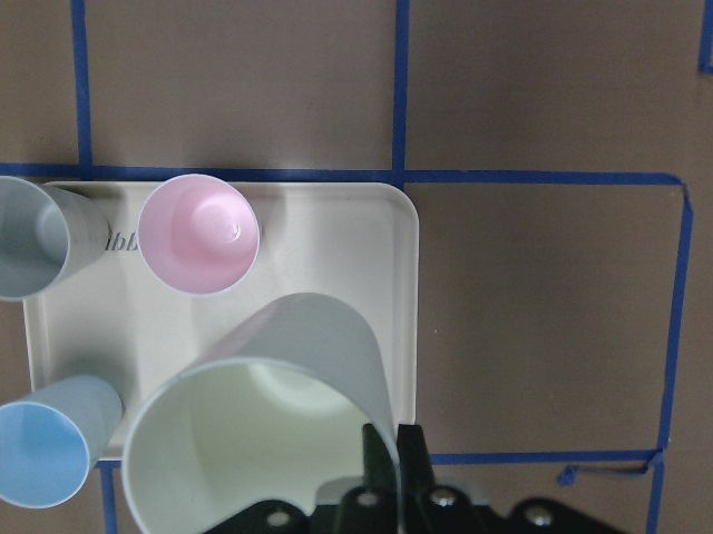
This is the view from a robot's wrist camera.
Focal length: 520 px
Which one is more distant from the lens: point (77, 416) or point (519, 187)?
point (519, 187)
Which has the lower depth value, point (657, 190) or point (173, 402)?
point (173, 402)
Guess how far point (116, 130) is from the lens. Give it in centimeters.
40.0 cm
how far away is point (619, 149) from the camera in this shot
Give it in centimeters.
41.5 cm
distance from camera to point (31, 246), in centimeters?
39.3 cm
How far does point (519, 187) sit from point (31, 246), in centimeters?
38.4 cm
For the log: distance between point (77, 416) and point (657, 190), in centimeters?
47.4 cm
